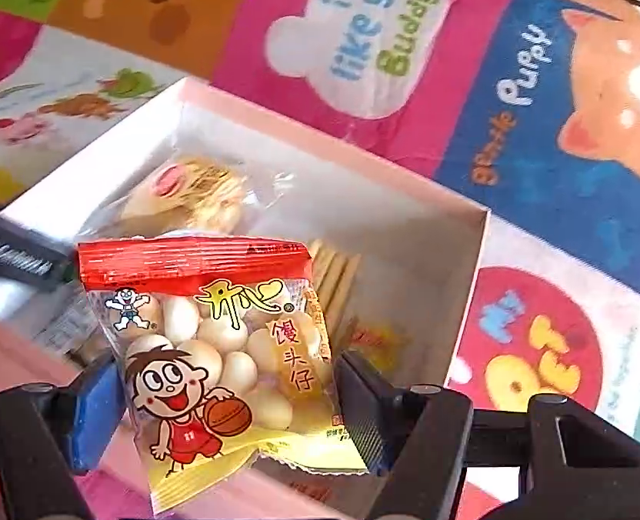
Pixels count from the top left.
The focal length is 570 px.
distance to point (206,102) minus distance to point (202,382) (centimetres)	20.2
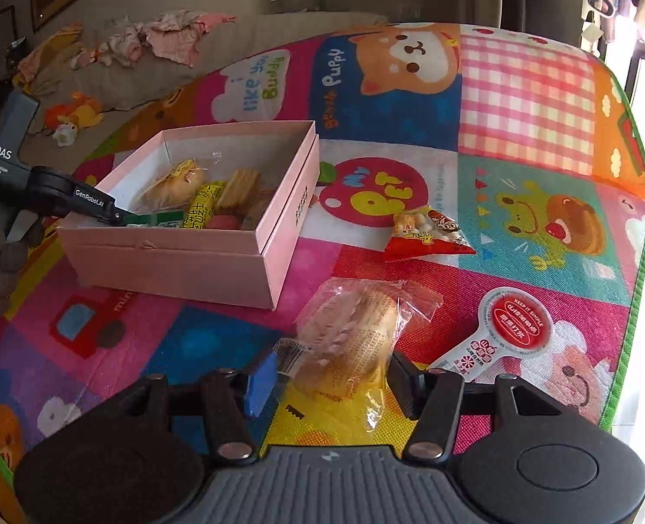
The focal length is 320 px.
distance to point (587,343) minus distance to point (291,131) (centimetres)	-13.8
